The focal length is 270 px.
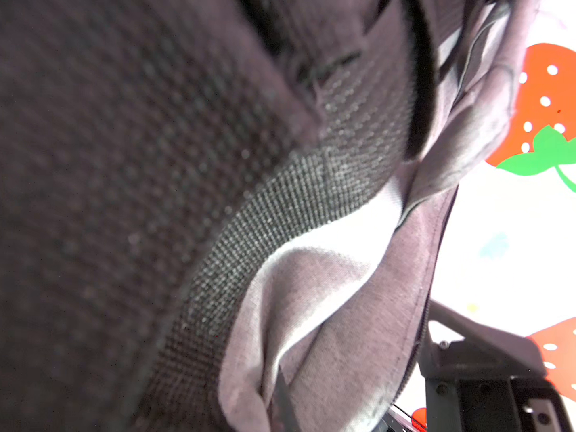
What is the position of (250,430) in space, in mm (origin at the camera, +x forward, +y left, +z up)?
(66, 9, -49)

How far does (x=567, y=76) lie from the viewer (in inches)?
17.37

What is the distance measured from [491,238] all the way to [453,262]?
0.076 m

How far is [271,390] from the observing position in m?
0.079

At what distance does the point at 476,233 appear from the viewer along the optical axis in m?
0.542

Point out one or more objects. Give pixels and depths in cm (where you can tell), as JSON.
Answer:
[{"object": "pink strawberry-printed wall", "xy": [556, 240], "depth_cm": 48.4}, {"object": "grey woven-fabric laptop bag", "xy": [325, 336]}]

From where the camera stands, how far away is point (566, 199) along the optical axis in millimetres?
468

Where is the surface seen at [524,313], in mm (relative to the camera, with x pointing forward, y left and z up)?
(525, -425, -165)

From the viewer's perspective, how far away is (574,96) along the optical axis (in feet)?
1.450

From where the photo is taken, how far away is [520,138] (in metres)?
0.483

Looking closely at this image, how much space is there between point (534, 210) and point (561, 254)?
76mm

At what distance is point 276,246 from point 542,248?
1.980 feet

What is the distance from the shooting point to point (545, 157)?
1.546 feet

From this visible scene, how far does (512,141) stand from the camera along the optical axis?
490 mm

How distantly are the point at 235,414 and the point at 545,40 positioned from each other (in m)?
0.631
